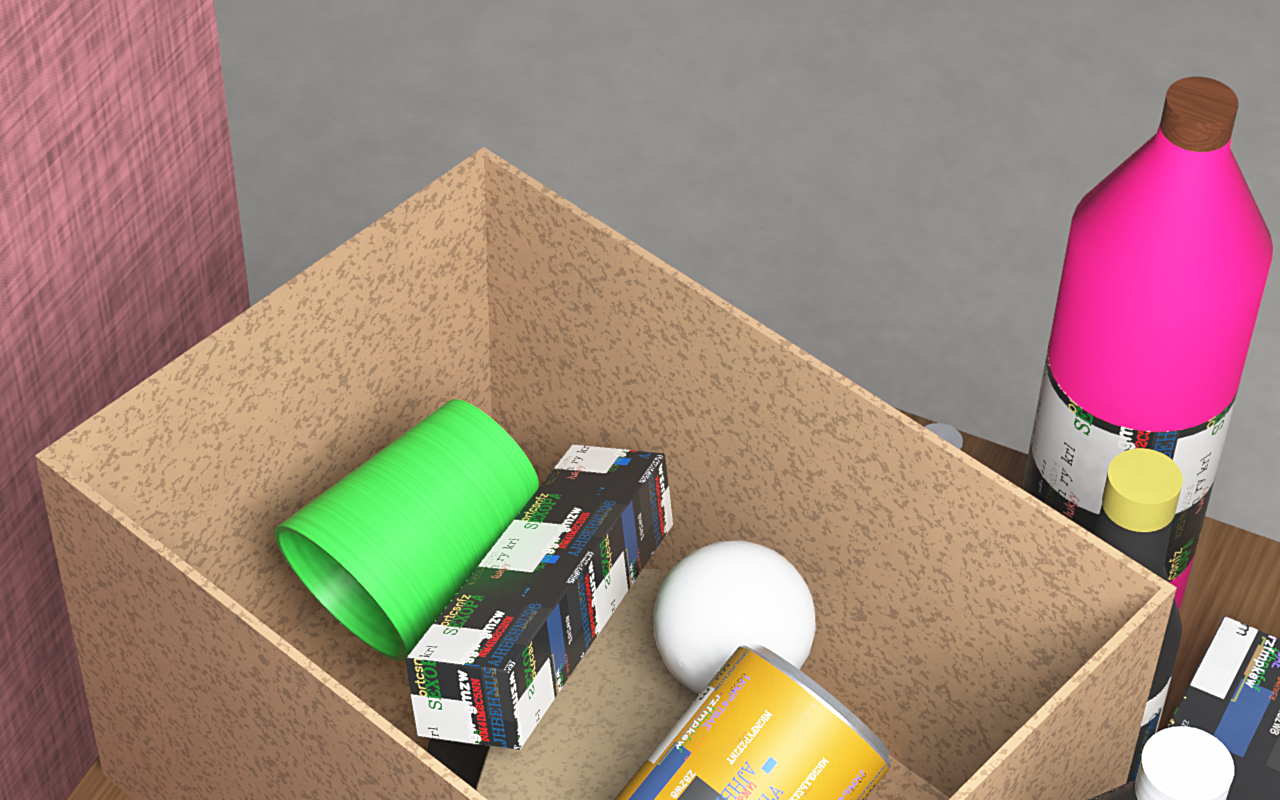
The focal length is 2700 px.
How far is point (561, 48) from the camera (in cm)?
266.2
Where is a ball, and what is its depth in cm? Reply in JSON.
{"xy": [731, 610], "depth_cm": 108.1}
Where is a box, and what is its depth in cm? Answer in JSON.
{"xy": [539, 598], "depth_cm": 111.5}
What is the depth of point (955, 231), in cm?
249.2
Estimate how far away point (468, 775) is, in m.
1.226
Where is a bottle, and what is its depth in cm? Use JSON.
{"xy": [1153, 319], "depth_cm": 115.9}
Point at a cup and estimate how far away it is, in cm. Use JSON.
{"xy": [409, 526], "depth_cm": 114.3}
